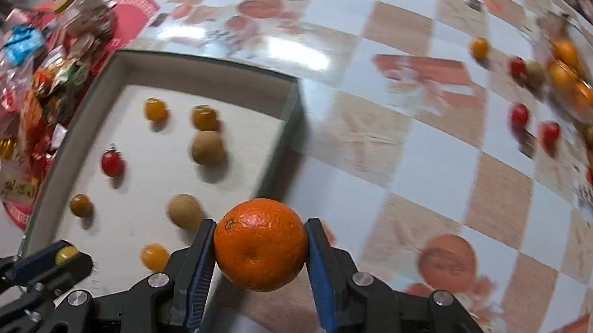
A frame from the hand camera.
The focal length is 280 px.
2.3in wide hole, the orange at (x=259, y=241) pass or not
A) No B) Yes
B
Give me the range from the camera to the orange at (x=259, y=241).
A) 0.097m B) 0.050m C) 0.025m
A
